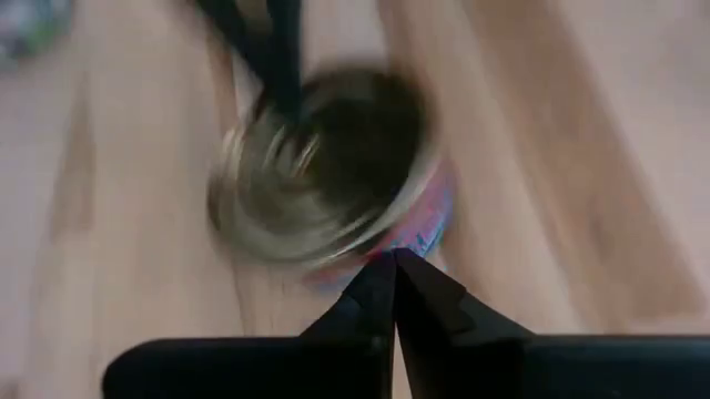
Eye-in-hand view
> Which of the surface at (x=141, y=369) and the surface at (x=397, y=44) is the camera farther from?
The surface at (x=397, y=44).
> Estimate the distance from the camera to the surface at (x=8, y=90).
About 267 millimeters.
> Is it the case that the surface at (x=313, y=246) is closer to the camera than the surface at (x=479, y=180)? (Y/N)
Y.
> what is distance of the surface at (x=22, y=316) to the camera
About 200 millimeters.
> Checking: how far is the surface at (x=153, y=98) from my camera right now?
About 231 millimeters.
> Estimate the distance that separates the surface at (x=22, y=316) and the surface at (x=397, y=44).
About 260 millimeters.
